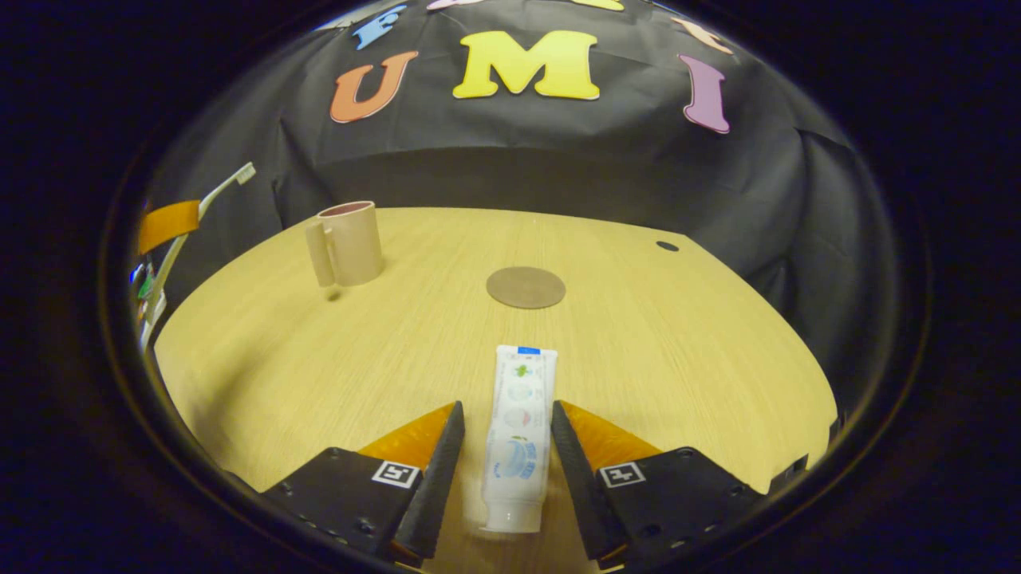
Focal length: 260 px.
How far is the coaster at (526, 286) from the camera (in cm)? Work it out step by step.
Actual size ≈ 9.2 cm
Edge pixels: (486, 288), (565, 288)
Size in the image = 565 - 486 = 79 px
Distance = focal length * actual size / size in the image = 260 * 9.2 / 79 = 30.3 cm
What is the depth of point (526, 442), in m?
0.12
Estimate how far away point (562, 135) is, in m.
0.46
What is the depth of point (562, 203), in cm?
56.4
